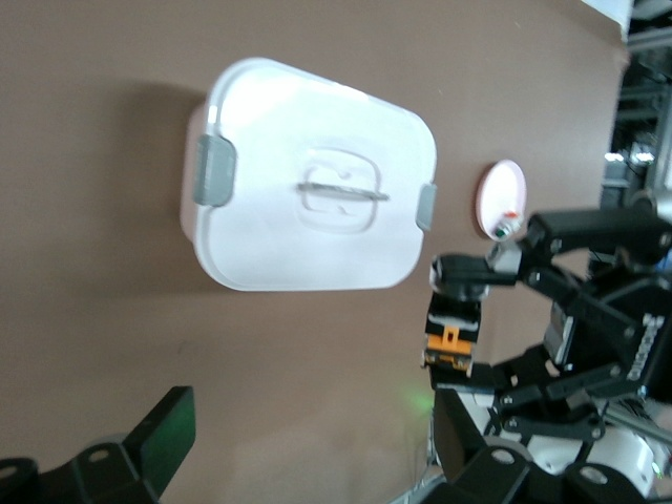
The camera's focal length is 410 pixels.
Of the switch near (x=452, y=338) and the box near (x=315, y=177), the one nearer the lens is the switch.
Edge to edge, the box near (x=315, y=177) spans 33 cm.
